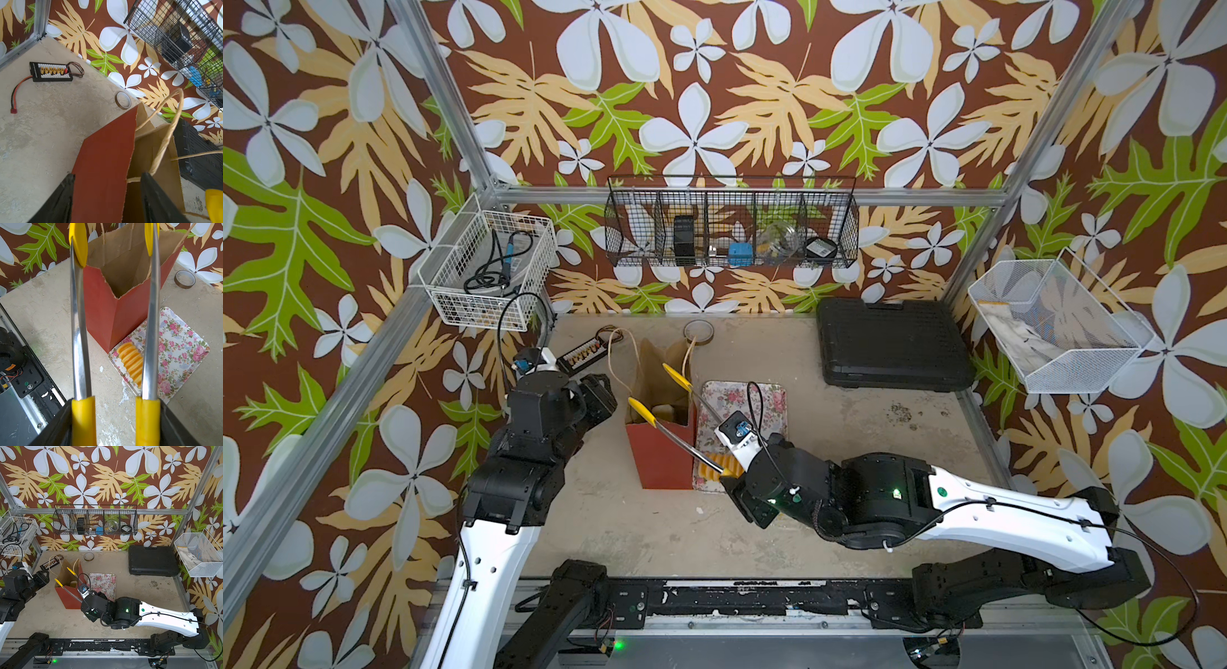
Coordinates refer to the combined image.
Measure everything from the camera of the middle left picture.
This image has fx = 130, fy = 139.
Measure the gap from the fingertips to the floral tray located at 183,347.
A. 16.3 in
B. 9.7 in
A
